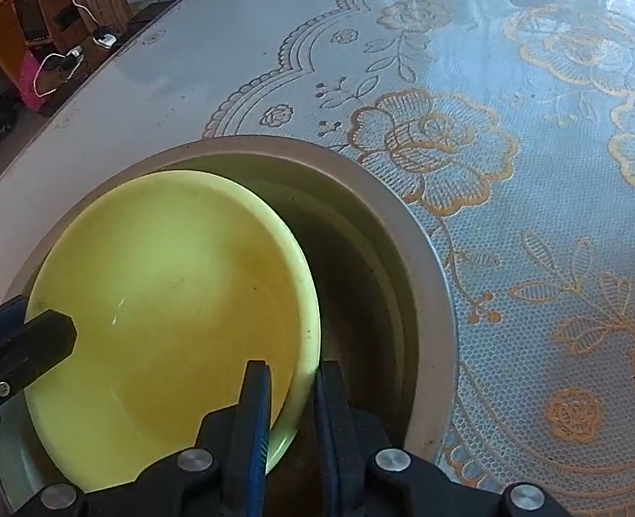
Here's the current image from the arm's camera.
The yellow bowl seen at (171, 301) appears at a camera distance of 0.164 meters.
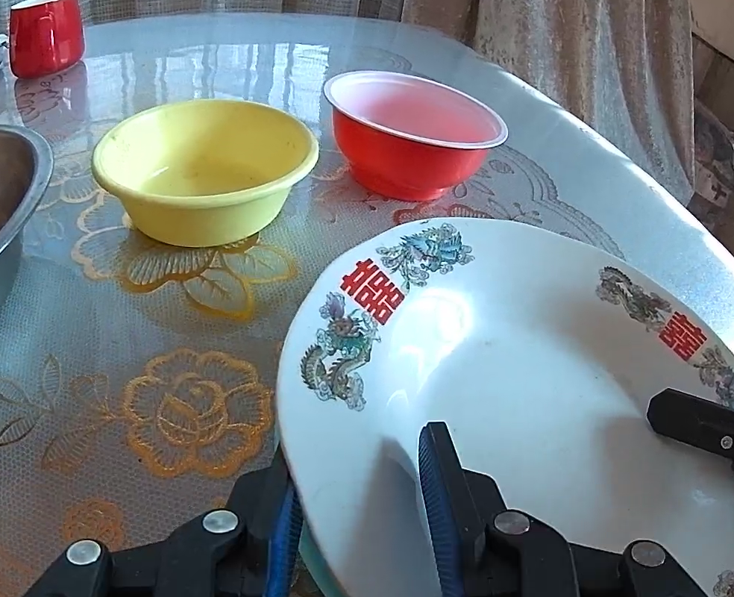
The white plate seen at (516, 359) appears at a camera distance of 0.179 meters.
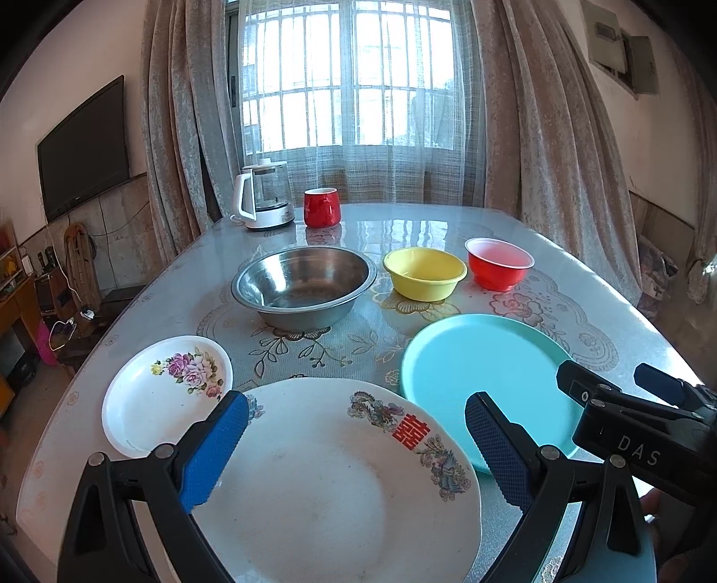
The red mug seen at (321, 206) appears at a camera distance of 0.587 meters.
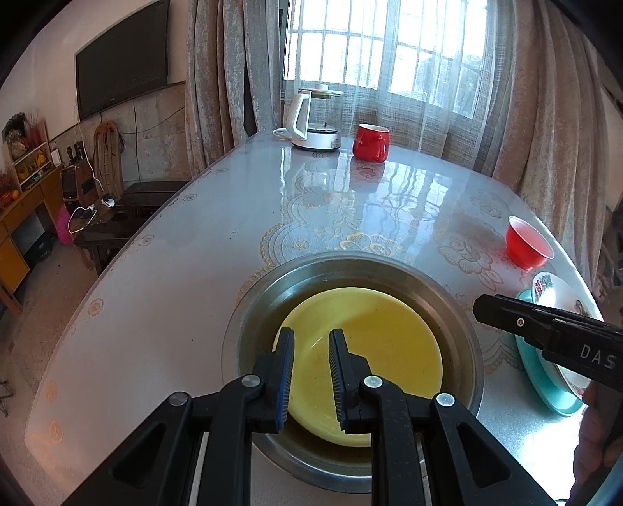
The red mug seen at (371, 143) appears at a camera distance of 0.497 meters.
